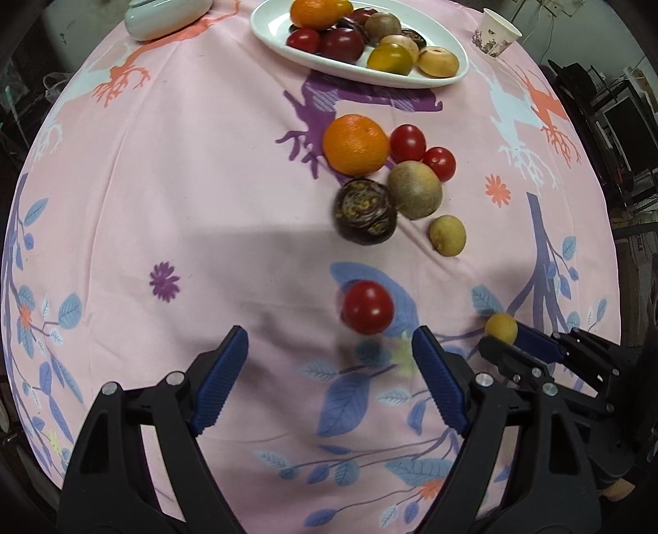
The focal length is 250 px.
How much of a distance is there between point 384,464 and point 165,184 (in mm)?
263

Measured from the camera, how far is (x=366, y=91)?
0.637ft

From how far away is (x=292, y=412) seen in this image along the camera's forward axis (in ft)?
0.459

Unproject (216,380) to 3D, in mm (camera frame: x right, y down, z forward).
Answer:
(-40, 43, 76)

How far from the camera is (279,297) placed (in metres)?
0.155

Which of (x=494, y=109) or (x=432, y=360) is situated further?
(x=494, y=109)

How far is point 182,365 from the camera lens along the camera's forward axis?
0.136 m

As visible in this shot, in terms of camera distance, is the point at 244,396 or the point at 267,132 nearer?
the point at 244,396

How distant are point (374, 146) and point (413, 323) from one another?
0.120m

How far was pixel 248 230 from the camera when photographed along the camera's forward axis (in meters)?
0.159

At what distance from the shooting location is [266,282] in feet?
0.509

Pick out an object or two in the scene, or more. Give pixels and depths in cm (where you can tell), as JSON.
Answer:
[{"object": "white oval dish", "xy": [271, 29]}, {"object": "mandarin", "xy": [355, 143], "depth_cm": 14.5}, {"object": "brownish-green kiwi", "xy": [414, 189], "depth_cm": 15.1}, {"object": "dark purple mottled fruit", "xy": [364, 212], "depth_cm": 15.2}, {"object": "paper cup", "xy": [496, 32]}, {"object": "red cherry tomato", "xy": [367, 307], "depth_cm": 13.8}]

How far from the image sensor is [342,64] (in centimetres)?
15.5

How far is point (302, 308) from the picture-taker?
0.511 feet

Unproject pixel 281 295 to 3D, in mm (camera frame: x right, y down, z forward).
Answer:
(-30, 21, 155)

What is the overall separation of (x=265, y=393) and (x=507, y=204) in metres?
0.258

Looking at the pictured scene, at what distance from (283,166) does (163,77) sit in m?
0.191
